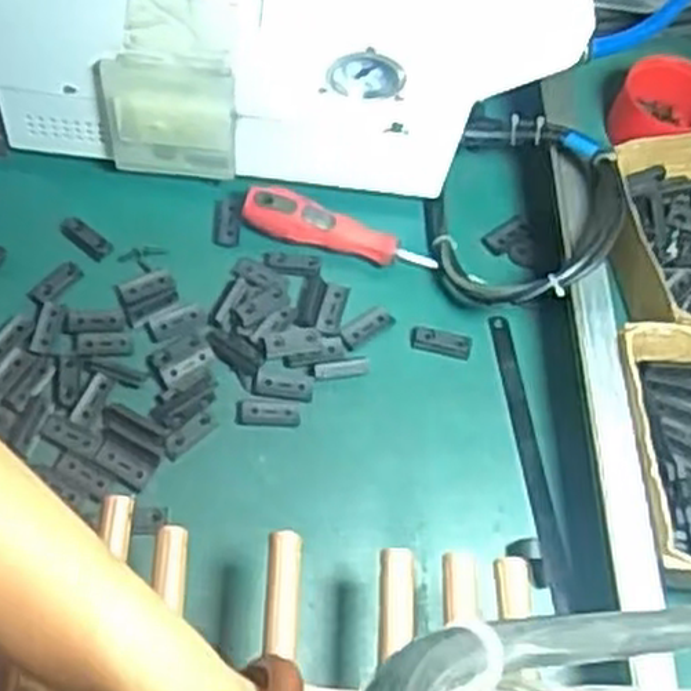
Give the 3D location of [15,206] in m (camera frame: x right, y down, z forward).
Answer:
(-0.228, -0.095, 0.641)

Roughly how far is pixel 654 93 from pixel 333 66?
0.29 metres

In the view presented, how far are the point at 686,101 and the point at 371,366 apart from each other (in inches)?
12.41

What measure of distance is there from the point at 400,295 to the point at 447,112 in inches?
5.12

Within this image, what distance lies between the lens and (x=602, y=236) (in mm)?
603

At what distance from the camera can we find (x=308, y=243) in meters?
0.65

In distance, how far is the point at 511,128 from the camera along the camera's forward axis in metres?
0.65

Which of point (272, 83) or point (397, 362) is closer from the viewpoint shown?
point (272, 83)

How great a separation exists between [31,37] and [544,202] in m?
0.35

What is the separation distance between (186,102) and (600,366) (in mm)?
291

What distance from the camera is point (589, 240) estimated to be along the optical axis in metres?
0.61

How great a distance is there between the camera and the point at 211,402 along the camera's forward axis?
23.31 inches

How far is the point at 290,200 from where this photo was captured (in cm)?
63.0

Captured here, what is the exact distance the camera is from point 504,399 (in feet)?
2.06

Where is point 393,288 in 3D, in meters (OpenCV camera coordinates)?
(0.031, -0.039, 0.655)

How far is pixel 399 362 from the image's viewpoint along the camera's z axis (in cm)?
63.0

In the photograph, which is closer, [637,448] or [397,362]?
[637,448]

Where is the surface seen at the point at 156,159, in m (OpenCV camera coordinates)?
(-0.128, -0.126, 0.639)

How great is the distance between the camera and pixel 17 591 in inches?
13.98

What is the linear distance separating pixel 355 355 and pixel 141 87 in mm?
214

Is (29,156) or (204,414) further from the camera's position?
(29,156)
